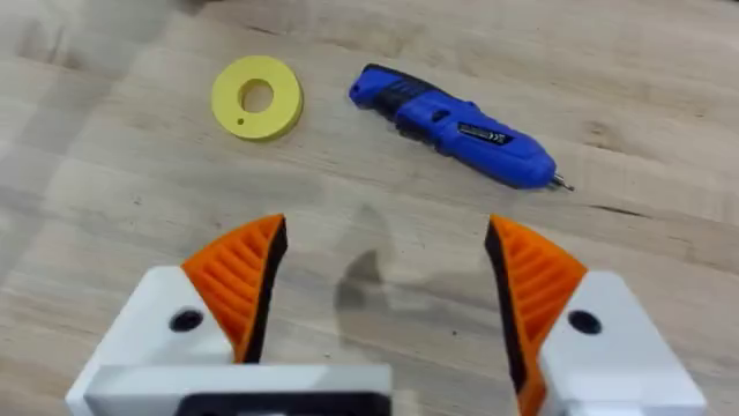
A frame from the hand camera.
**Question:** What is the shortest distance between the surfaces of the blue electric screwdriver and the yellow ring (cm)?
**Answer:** 5.0

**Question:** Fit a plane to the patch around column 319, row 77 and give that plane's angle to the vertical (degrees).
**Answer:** 90

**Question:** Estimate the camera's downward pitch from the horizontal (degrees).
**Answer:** 81

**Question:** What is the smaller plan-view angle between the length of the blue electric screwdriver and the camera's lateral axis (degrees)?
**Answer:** 31

